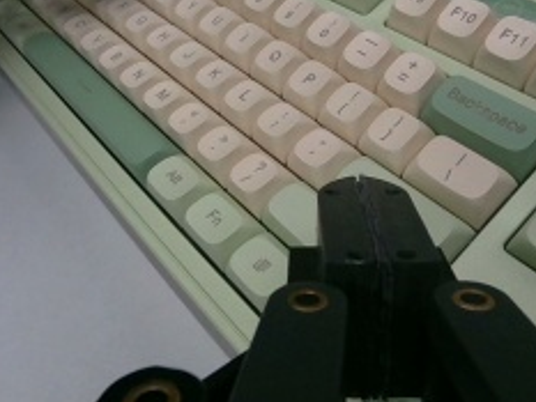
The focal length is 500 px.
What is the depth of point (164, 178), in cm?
16.3
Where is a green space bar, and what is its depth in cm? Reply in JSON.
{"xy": [141, 145], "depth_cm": 17.4}
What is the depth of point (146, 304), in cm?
17.0
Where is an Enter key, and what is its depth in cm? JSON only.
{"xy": [468, 113], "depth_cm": 14.4}
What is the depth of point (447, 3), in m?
0.169
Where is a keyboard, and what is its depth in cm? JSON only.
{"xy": [272, 67], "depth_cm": 17.8}
